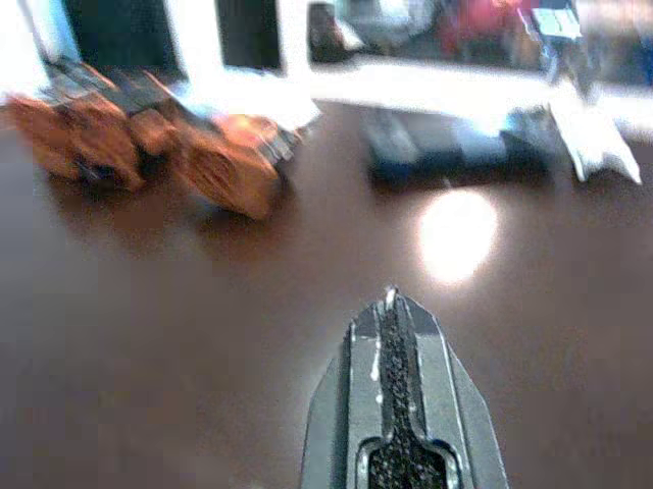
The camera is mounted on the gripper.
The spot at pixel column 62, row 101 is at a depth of 38.5 cm.
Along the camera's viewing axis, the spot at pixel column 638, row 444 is 20.8 cm out.
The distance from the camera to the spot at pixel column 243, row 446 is 20.5 cm.
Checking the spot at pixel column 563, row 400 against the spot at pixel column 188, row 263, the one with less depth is the spot at pixel column 563, row 400.
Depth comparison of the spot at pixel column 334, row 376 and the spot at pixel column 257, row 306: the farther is the spot at pixel column 257, row 306.
